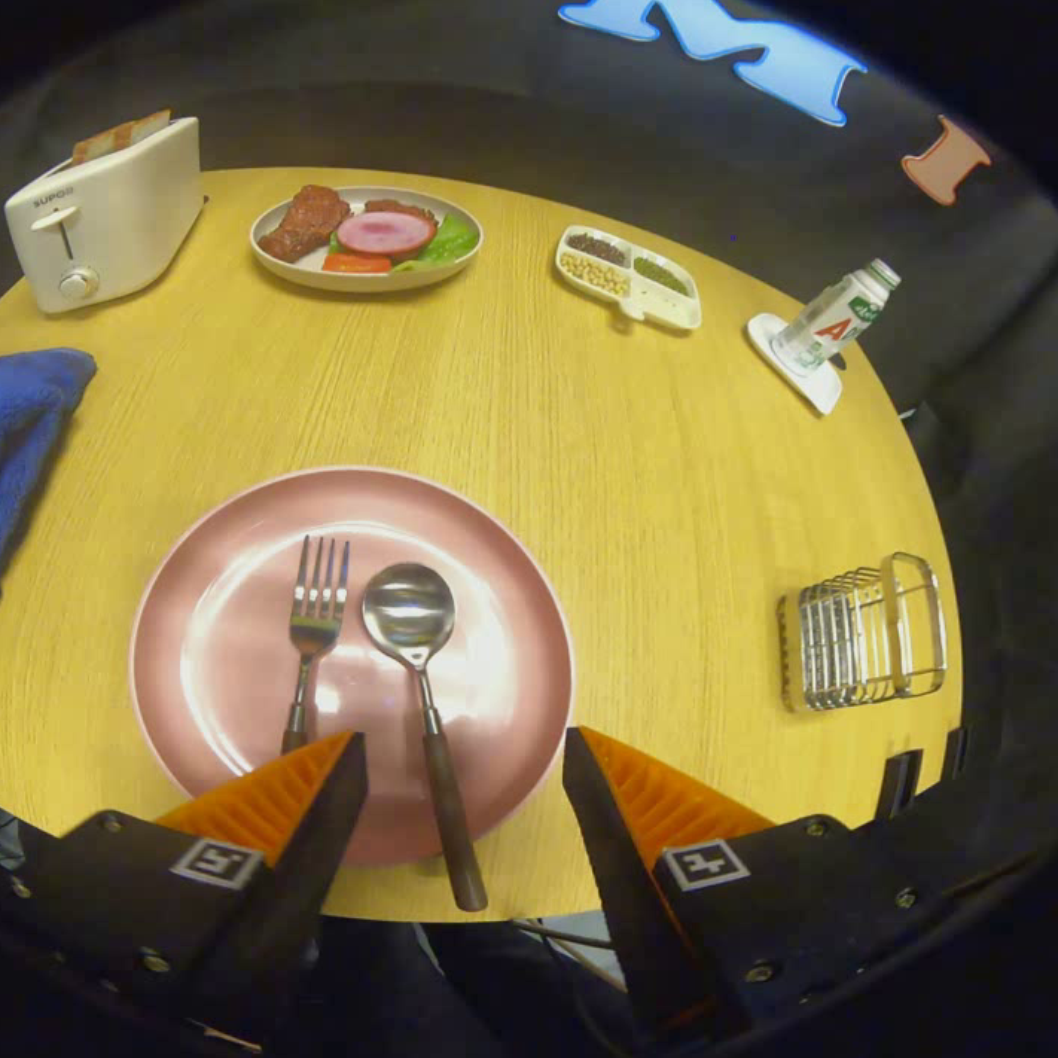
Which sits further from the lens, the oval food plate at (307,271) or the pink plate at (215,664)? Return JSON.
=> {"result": "oval food plate"}
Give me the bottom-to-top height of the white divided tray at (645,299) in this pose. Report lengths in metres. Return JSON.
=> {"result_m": 0.019}
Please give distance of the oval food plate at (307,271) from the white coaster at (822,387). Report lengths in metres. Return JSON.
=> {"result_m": 0.542}
